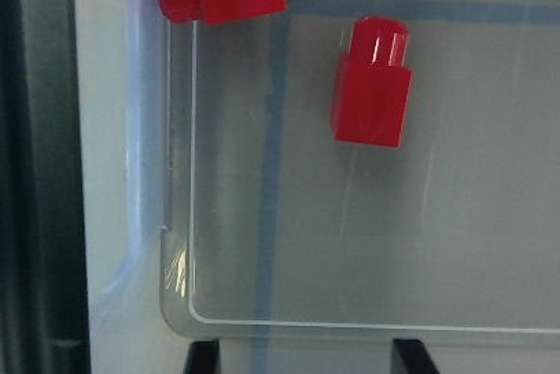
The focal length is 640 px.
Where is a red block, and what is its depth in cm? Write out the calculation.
Position in the image: (372, 80)
Edge pixels: (362, 144), (383, 18)
Span in the image = sqrt((383 - 362)^2 + (144 - 18)^2) = 128 px
True span ≈ 5.6 cm
Distance from the camera = focal length * true span / span in the image = 640 * 5.6 / 128 = 28.0 cm
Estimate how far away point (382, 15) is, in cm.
30.8
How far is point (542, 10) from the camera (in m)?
0.307
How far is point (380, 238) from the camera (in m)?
0.340
